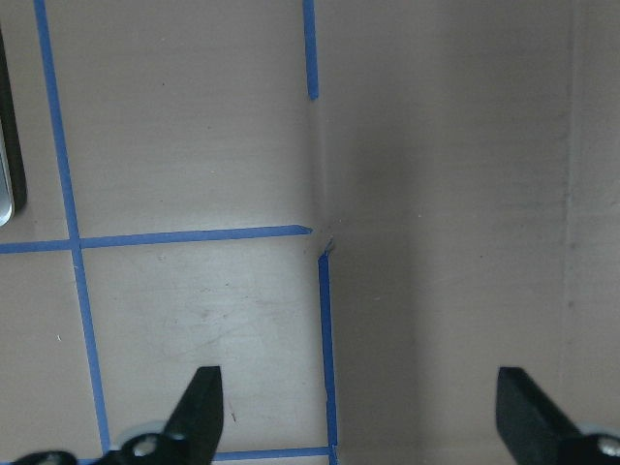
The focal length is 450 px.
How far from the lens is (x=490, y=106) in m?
0.410

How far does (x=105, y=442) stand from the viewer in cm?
47.1

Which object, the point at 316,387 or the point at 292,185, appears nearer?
the point at 292,185

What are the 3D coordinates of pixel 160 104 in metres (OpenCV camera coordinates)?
(-0.140, -0.113, 0.404)

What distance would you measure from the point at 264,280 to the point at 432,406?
0.219 metres

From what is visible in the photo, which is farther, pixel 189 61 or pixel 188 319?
pixel 188 319

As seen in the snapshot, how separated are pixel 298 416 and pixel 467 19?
410mm

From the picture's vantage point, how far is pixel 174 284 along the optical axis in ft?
1.434

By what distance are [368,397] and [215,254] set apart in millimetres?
213

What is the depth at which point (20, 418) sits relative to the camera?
46.1 centimetres

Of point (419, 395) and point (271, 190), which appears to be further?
point (419, 395)

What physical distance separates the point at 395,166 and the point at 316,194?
78mm

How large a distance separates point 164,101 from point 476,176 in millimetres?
292

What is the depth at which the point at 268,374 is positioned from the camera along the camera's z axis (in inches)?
17.96

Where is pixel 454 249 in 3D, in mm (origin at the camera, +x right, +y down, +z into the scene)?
(132, 18, 437)

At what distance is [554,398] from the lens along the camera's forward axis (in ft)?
1.563

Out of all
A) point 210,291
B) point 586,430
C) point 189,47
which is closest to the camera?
point 189,47

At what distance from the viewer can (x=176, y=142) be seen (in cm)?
41.1

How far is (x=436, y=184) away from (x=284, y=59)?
178 millimetres

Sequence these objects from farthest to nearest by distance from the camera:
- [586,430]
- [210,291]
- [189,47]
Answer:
[586,430], [210,291], [189,47]

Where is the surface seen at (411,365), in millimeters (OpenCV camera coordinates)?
(94, 136, 459)

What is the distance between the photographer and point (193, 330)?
0.446 metres

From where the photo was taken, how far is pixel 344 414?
0.468 meters
